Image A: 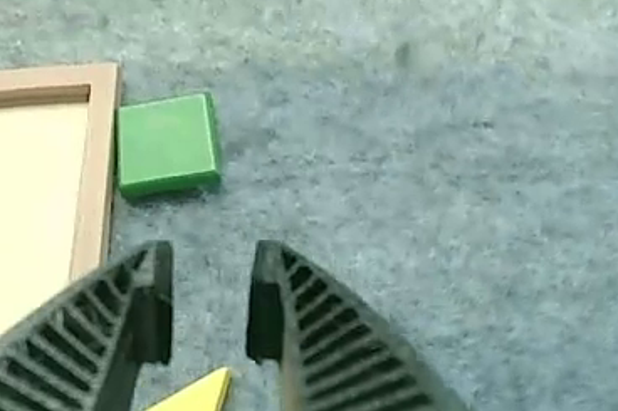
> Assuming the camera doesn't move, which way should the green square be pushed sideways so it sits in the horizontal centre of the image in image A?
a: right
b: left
a
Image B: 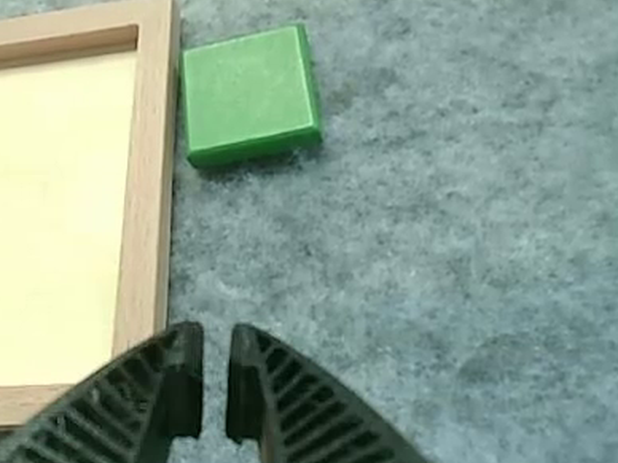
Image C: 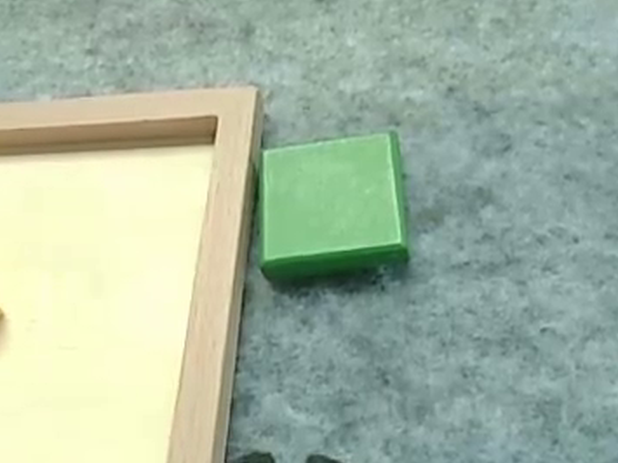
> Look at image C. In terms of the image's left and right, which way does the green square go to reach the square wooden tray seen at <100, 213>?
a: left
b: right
a
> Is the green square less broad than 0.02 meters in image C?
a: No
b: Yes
a
